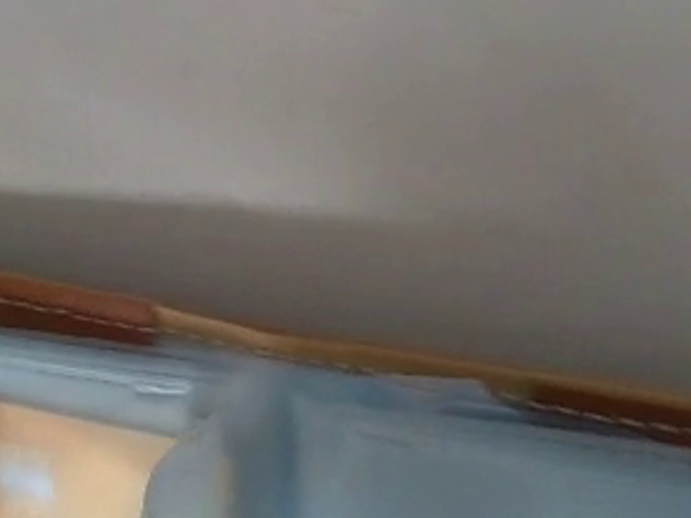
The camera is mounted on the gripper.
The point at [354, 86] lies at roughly 124 mm from the camera.
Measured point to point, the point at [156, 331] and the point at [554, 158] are 55 mm apart.
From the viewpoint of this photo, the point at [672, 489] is 115 mm away.
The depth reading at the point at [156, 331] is 130 mm.
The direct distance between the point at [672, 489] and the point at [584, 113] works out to 44 mm.
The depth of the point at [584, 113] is 122 mm.
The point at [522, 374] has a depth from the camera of 127 mm.
